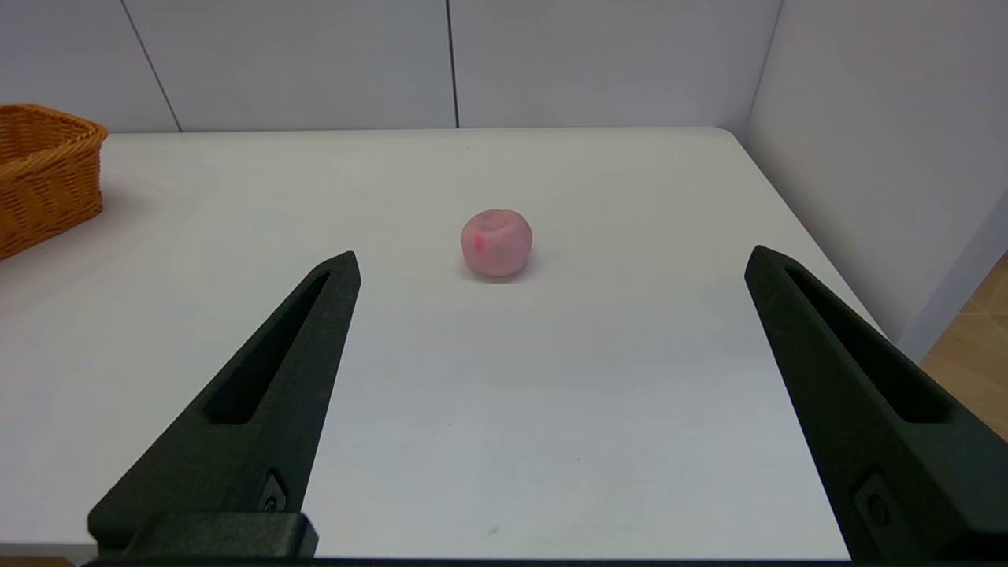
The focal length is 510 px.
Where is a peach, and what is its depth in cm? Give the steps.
Location: (496, 242)
Edges: (461, 244), (531, 244)
Size in the image = 531 - 461 = 70 px
True size ≈ 5.8 cm
Distance from the camera = focal length · true size / size in the image = 510 · 5.8 / 70 = 42.3 cm
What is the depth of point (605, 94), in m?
0.66
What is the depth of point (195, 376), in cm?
35.9
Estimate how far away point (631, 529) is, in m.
0.27
